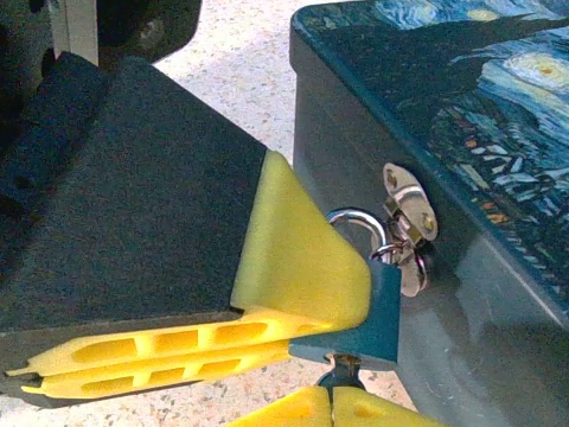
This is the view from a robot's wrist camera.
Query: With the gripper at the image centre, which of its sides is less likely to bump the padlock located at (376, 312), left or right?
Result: left
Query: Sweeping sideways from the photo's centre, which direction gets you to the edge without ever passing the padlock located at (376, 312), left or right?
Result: left
